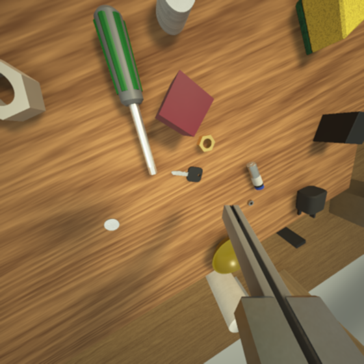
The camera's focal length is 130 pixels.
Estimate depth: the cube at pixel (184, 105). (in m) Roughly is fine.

0.12 m.

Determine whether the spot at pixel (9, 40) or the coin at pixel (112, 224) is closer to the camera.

The spot at pixel (9, 40).

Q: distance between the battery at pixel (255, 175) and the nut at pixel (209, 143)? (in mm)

93 mm.

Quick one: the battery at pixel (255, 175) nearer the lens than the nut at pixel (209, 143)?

No.

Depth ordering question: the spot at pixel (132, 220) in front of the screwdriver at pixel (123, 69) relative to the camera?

No.

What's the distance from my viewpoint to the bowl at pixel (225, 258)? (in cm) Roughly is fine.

27 cm.

